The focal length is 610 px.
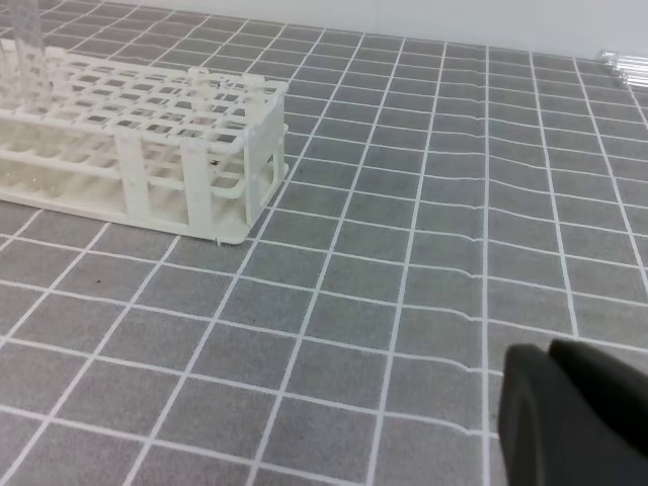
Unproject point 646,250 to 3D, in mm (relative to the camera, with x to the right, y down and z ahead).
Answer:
(217, -6, 404)

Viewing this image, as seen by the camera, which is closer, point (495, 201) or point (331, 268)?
point (331, 268)

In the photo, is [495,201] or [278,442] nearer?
[278,442]

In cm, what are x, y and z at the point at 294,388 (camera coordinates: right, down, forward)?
(-0.9, 6.1, 29.3)

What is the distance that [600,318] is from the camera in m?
0.35

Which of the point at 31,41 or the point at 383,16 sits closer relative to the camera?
the point at 31,41

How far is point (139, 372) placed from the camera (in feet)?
0.98

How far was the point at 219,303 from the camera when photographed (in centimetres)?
33.9

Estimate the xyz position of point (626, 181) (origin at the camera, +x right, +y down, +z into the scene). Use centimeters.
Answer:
(24.1, -6.1, 47.9)

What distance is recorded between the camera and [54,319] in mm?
324

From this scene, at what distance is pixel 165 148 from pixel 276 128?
7.9 centimetres

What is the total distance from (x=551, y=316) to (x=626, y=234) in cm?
11.7

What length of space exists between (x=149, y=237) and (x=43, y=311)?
0.268 feet

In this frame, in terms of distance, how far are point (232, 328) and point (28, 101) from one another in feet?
0.64

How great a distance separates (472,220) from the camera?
0.42 metres

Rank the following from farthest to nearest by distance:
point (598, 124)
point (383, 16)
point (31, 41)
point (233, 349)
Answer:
point (383, 16), point (598, 124), point (31, 41), point (233, 349)

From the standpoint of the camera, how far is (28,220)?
1.293 feet

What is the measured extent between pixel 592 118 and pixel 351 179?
0.882 ft

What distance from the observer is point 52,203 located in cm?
40.1

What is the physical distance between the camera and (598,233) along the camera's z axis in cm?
41.7

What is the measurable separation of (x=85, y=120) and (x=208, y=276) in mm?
116

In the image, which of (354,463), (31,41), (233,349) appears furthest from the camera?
(31,41)

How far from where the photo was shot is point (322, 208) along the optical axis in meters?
0.42
